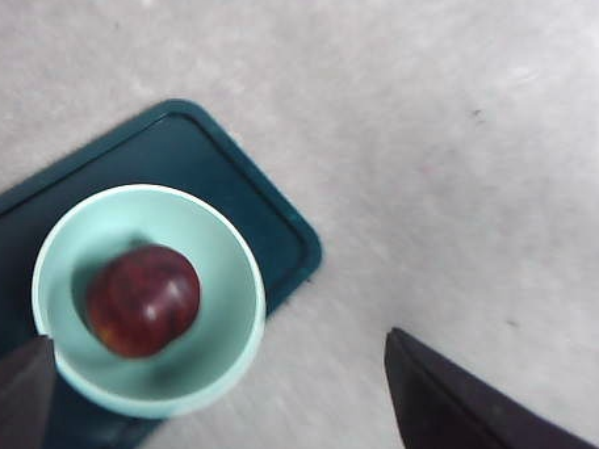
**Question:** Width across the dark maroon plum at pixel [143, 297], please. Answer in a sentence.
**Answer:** The estimated width of the dark maroon plum at pixel [143, 297] is 63mm.

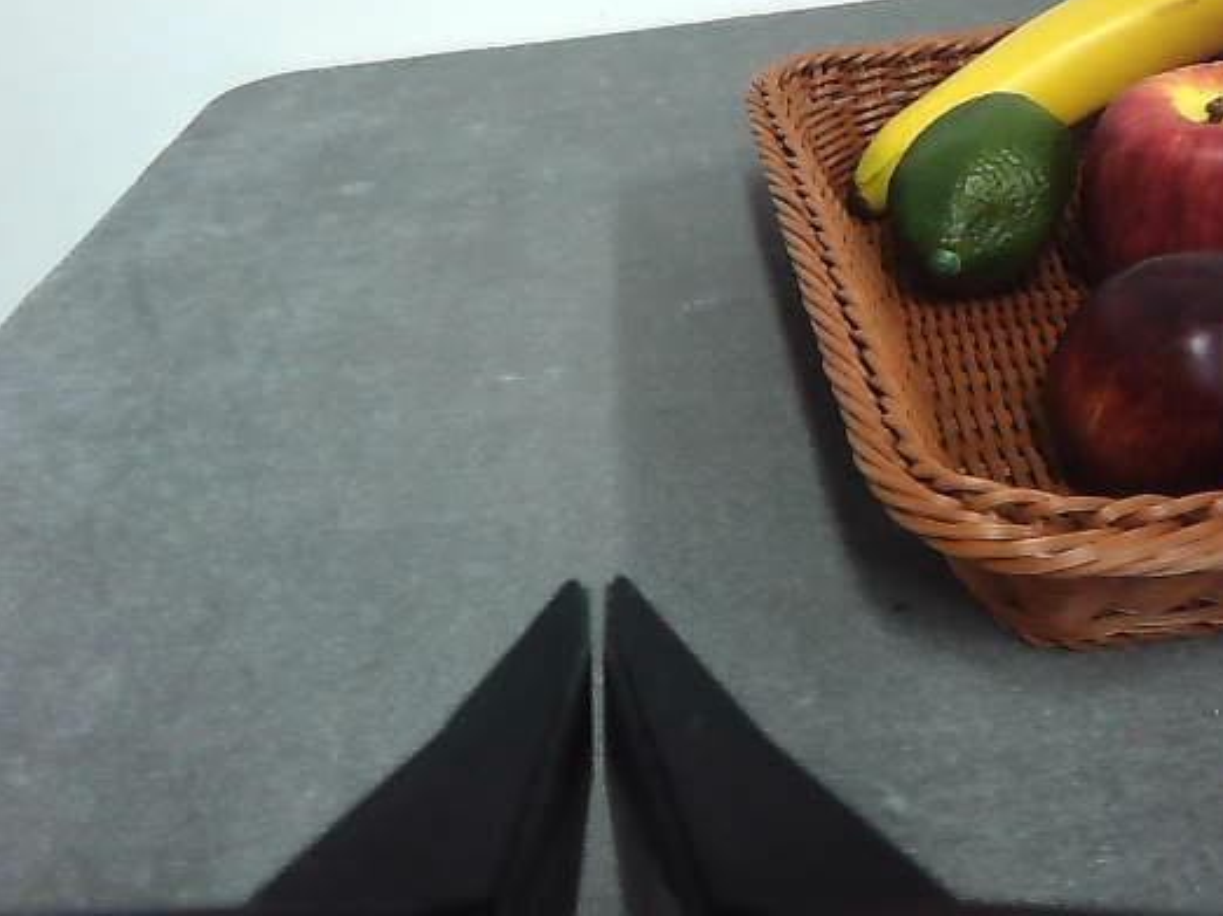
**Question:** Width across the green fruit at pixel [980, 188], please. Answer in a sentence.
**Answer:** The estimated width of the green fruit at pixel [980, 188] is 51mm.

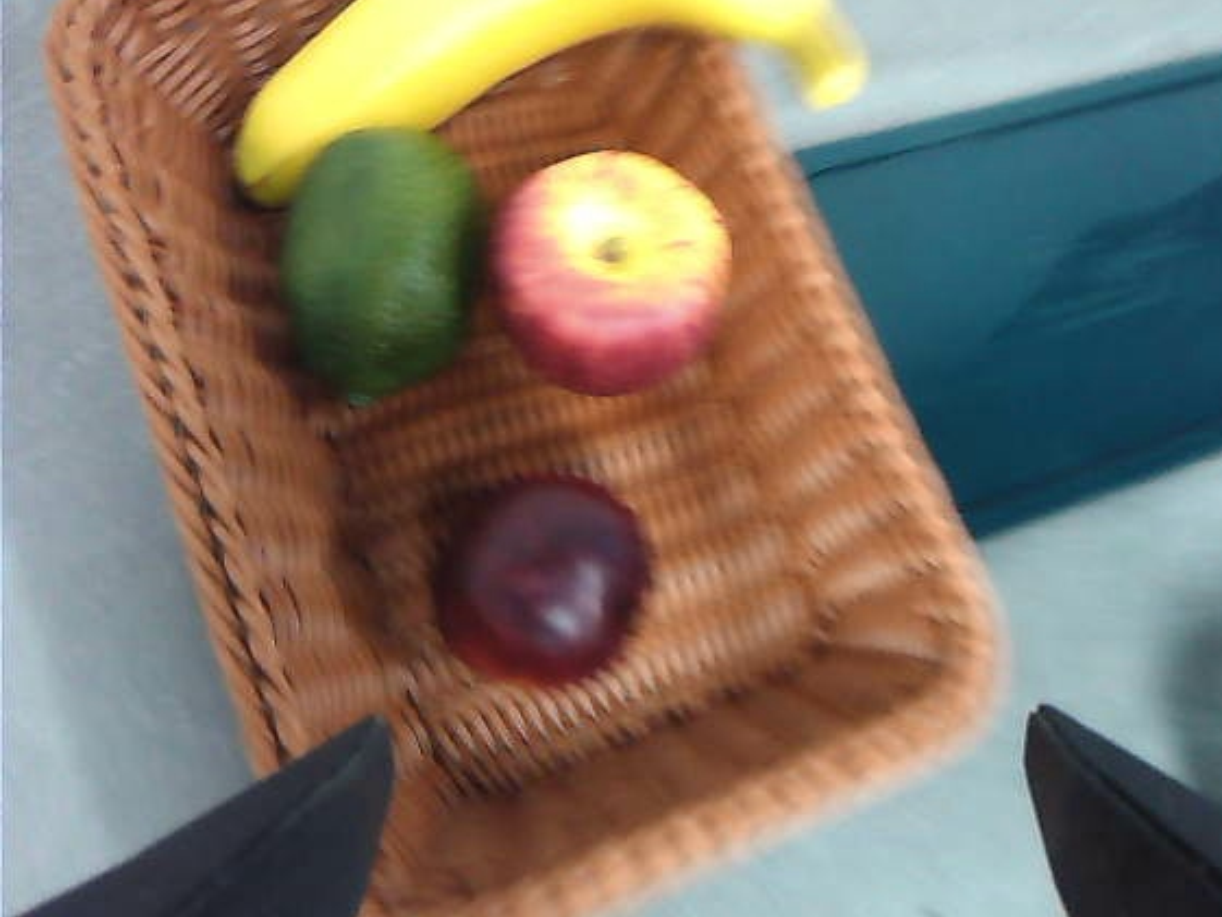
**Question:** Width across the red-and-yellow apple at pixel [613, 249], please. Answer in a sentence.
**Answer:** The estimated width of the red-and-yellow apple at pixel [613, 249] is 68mm.

